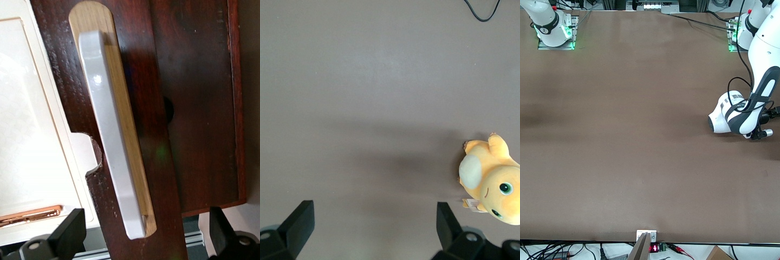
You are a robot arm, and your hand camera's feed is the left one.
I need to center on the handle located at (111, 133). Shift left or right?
left
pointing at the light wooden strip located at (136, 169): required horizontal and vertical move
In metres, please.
0.008 metres to the left; 0.024 metres up
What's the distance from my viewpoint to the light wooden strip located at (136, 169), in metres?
0.164 metres
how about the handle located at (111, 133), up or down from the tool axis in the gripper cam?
up
